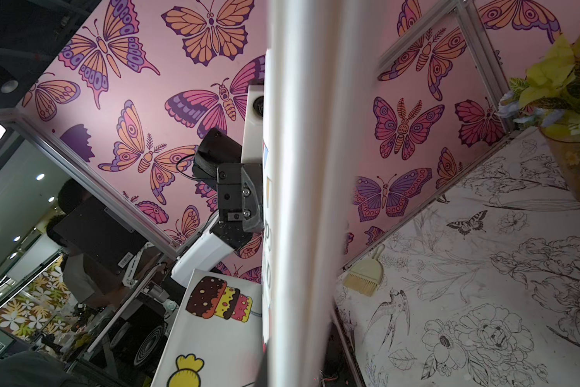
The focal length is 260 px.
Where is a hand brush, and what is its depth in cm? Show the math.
Location: (364, 276)
Opposite edges: (356, 290), (383, 245)
Span in pixels = √((383 − 356)² + (290 − 245)²) = 52 px
True span ≈ 15.3 cm
Depth = focal length × true span ÷ span in pixels = 260 × 15.3 ÷ 52 = 76.5 cm
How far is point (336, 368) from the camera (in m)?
0.61
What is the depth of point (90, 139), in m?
0.71
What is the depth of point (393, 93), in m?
0.73
